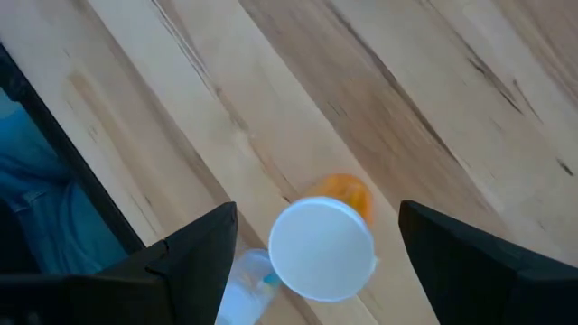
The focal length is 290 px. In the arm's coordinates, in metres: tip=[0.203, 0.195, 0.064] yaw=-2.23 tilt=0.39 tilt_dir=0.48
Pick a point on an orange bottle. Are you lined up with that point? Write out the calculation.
Orange bottle: pixel (330, 236)
Going straight down, the gripper lands at: (329, 204)
Gap right in the image ≈ 0.001 m
Gap up in the image ≈ -0.014 m
Image right, in the arm's axes = (cos(yaw), sin(yaw)) = (cos(-2.23), sin(-2.23)) = (-0.612, -0.790)
Image up, in the arm's axes = (-sin(yaw), cos(yaw)) = (0.790, -0.612)
Move = gap right × image right + gap up × image up = 0.001 × (-0.612, -0.790) + (-0.014) × (0.790, -0.612) = (-0.012, 0.008) m
Target = tip + move = (0.203, 0.195) + (-0.012, 0.008) = (0.191, 0.203) m
Length of the move = √((-0.012)² + 0.008²) = 0.014 m
Lined up (within 0.02 m)? 0.014 < 0.02, so yes
